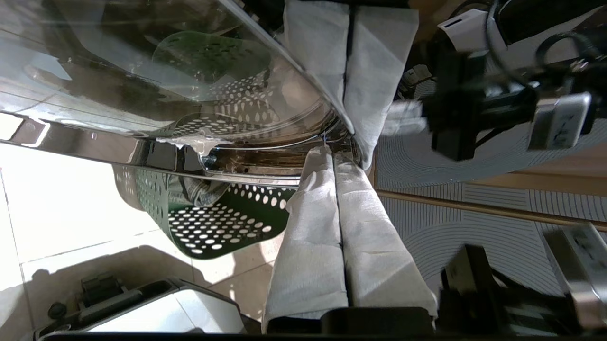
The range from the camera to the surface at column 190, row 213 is 715 millimetres.
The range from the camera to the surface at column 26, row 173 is 619 millimetres.
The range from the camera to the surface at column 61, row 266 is 668 millimetres.
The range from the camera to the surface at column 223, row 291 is 939 millimetres.
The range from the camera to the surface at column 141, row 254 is 777 millimetres.
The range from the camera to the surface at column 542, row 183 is 690 millimetres.
